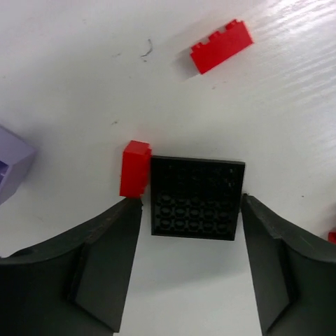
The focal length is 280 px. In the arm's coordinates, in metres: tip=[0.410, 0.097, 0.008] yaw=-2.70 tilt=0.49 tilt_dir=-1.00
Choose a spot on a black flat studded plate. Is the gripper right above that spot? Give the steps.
Black flat studded plate: at (197, 198)
Where the gripper would land: (190, 202)
Offset right in the picture ≈ 0.004 m
Offset up in the picture ≈ 0.003 m
Picture right, in the arm's axes = (cos(yaw), sin(yaw)) = (cos(-2.70), sin(-2.70)) = (-0.904, -0.427)
Picture up, in the arm's axes = (-sin(yaw), cos(yaw)) = (0.427, -0.904)
Move = offset right × picture right + offset up × picture up = 0.004 × (-0.904, -0.427) + 0.003 × (0.427, -0.904) = (-0.002, -0.004) m
Goal = tip + move = (0.410, 0.097) + (-0.002, -0.004) = (0.408, 0.093) m
Distance to move = √((-0.002)² + (-0.004)²) = 0.004 m
Lined up (within 0.02 m)? 0.004 < 0.02, so yes
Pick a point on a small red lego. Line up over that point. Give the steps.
Small red lego: at (136, 168)
Where the gripper would land: (190, 202)
Offset right in the picture ≈ -0.024 m
Offset up in the picture ≈ 0.025 m
Picture right, in the arm's axes = (cos(yaw), sin(yaw)) = (cos(-2.70), sin(-2.70)) = (-0.904, -0.427)
Picture up, in the arm's axes = (-sin(yaw), cos(yaw)) = (0.427, -0.904)
Move = offset right × picture right + offset up × picture up = -0.024 × (-0.904, -0.427) + 0.025 × (0.427, -0.904) = (0.032, -0.012) m
Goal = tip + move = (0.410, 0.097) + (0.032, -0.012) = (0.442, 0.085) m
Distance to move = √(0.032² + (-0.012)²) = 0.034 m
Already lined up (within 0.02 m)? 0.034 ≥ 0.02, so no
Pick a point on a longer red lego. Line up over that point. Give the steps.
Longer red lego: at (220, 46)
Where the gripper would land: (190, 202)
Offset right in the picture ≈ 0.015 m
Offset up in the picture ≈ 0.077 m
Picture right, in the arm's axes = (cos(yaw), sin(yaw)) = (cos(-2.70), sin(-2.70)) = (-0.904, -0.427)
Picture up, in the arm's axes = (-sin(yaw), cos(yaw)) = (0.427, -0.904)
Move = offset right × picture right + offset up × picture up = 0.015 × (-0.904, -0.427) + 0.077 × (0.427, -0.904) = (0.019, -0.076) m
Goal = tip + move = (0.410, 0.097) + (0.019, -0.076) = (0.429, 0.021) m
Distance to move = √(0.019² + (-0.076)²) = 0.078 m
Already lined up (within 0.02 m)? 0.078 ≥ 0.02, so no
